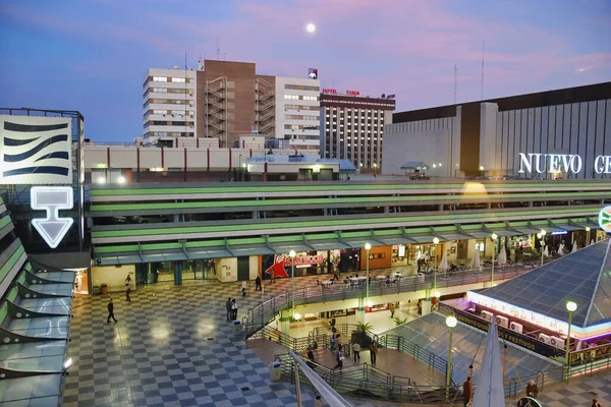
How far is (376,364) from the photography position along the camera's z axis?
2955cm

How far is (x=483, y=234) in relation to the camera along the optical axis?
2013 inches

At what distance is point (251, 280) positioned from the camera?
4194 centimetres

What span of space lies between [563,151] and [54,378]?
216 ft

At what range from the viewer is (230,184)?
4069 cm

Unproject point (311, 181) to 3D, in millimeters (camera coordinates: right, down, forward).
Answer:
(471, -1841, 44656)

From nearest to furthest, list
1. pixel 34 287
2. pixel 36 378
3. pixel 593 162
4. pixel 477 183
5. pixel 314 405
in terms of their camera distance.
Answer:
pixel 36 378, pixel 314 405, pixel 34 287, pixel 477 183, pixel 593 162

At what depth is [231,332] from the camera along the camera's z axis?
29.1 meters

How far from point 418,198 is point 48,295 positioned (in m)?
33.3

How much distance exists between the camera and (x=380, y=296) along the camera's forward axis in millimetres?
39375

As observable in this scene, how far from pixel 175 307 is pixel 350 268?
17.8 metres

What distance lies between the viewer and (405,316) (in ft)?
135

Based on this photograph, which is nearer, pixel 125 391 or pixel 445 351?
pixel 125 391

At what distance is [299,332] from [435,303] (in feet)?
33.5

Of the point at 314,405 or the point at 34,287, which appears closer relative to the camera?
the point at 314,405

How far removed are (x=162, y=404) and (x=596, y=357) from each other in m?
20.3

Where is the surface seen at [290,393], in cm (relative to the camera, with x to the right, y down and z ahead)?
(-60, 769, 2150)

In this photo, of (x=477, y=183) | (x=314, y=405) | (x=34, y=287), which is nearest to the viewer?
(x=314, y=405)

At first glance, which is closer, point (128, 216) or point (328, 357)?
point (328, 357)

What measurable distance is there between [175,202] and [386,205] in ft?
60.5

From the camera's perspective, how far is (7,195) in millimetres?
33344

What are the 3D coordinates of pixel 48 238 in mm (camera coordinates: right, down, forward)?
(-15890, 2171, 32812)

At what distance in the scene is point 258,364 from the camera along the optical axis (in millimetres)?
24562
